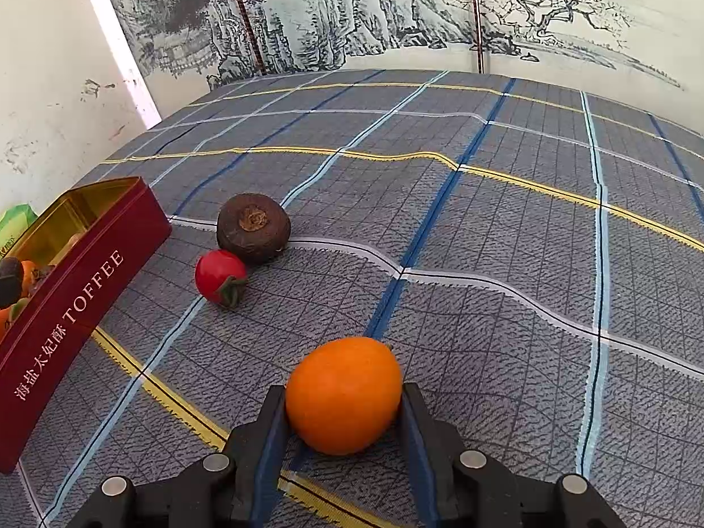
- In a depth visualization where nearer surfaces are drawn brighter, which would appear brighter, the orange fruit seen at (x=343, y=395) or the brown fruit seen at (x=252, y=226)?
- the orange fruit
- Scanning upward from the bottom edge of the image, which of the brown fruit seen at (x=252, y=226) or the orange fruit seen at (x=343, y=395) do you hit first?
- the orange fruit
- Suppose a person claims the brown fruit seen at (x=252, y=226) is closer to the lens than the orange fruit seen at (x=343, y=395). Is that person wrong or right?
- wrong
